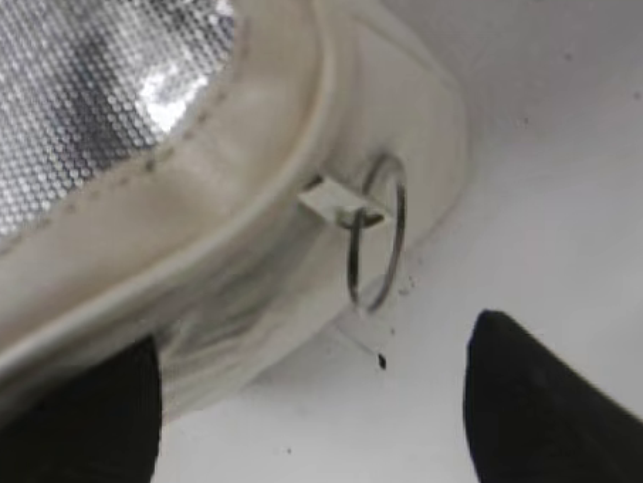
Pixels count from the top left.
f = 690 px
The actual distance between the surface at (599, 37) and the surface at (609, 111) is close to 1.9 centimeters.
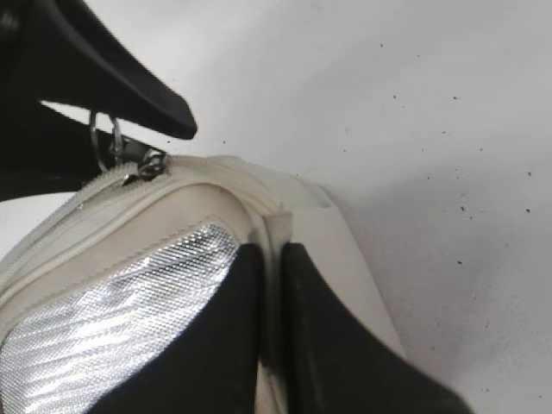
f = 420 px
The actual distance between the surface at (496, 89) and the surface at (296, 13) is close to 11.5 centimeters.
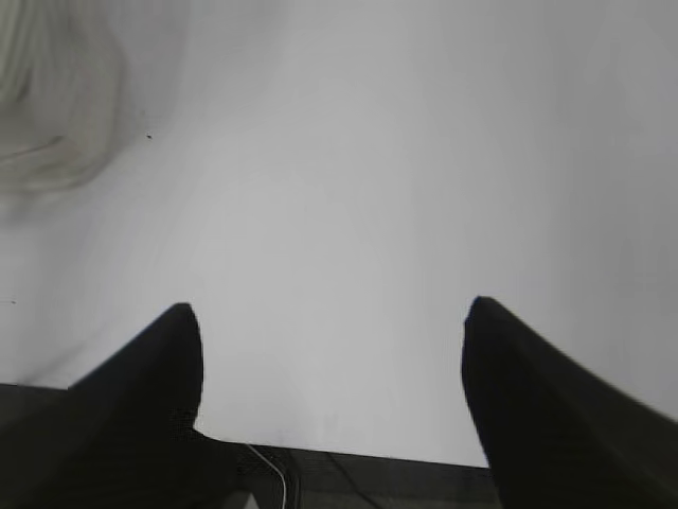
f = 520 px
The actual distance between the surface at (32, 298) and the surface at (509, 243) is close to 37.3 centimeters.
